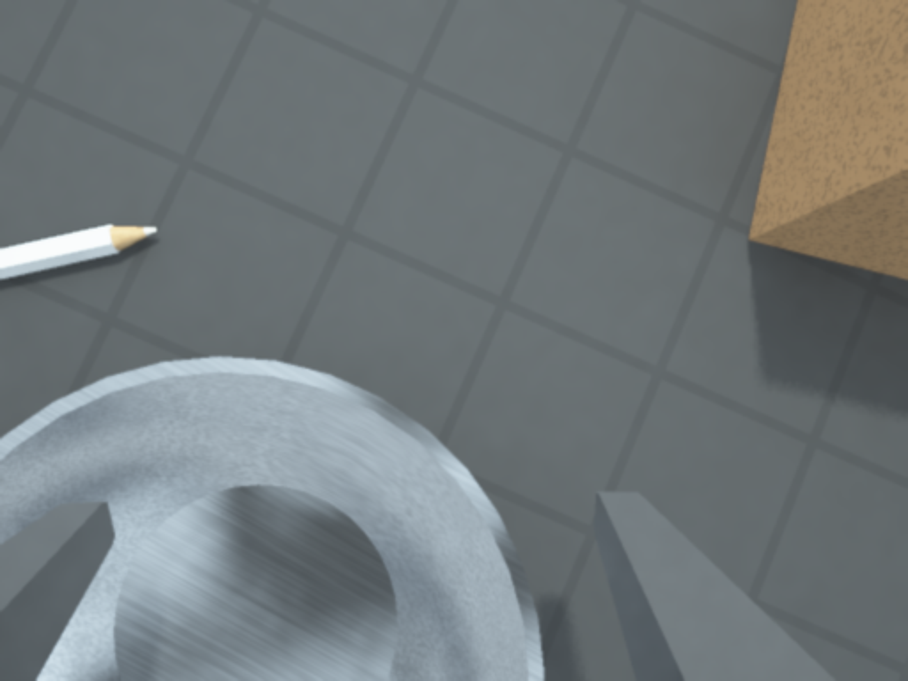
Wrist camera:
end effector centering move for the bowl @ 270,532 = Left 0.026m / down 0.031m
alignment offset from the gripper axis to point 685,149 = Right 0.082m / up 0.054m
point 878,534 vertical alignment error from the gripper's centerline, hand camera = Down 0.039m
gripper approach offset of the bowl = 0.035m
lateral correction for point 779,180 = Right
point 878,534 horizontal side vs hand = Right
